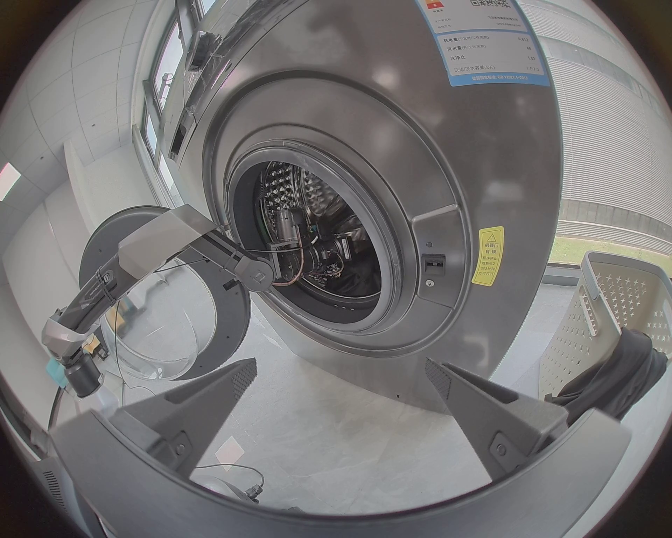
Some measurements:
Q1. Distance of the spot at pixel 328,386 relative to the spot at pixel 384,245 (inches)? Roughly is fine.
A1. about 22 in

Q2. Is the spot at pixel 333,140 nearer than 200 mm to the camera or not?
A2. yep

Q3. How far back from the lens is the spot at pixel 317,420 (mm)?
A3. about 445 mm

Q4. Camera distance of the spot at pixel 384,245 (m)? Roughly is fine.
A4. about 0.17 m

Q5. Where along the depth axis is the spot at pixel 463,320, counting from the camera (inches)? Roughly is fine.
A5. about 7 in

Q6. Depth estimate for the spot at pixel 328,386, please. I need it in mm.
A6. about 533 mm

